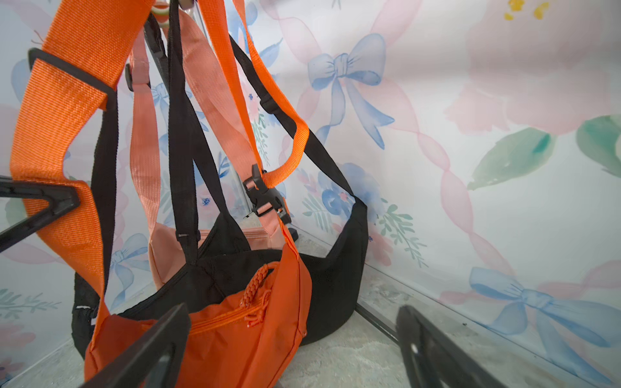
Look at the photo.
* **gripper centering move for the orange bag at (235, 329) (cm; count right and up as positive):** [-8.1, -18.6]
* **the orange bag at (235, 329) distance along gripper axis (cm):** 11.7
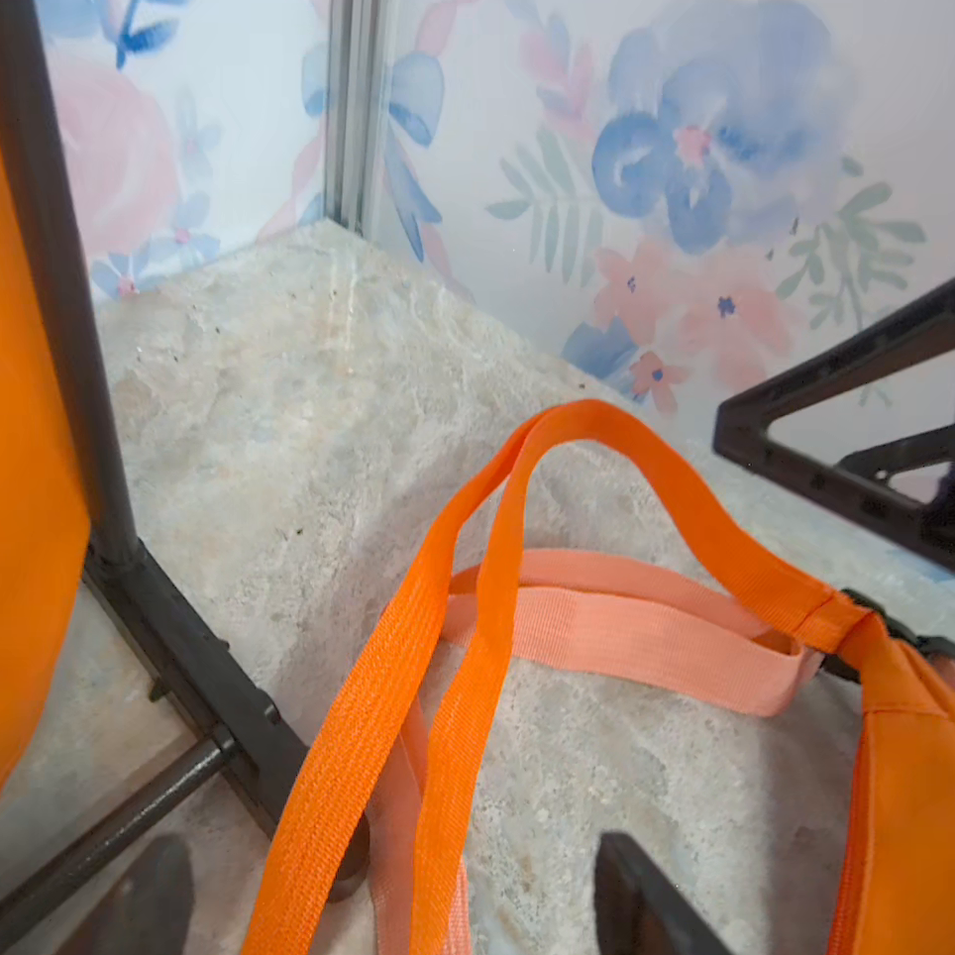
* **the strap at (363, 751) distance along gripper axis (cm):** 10.6
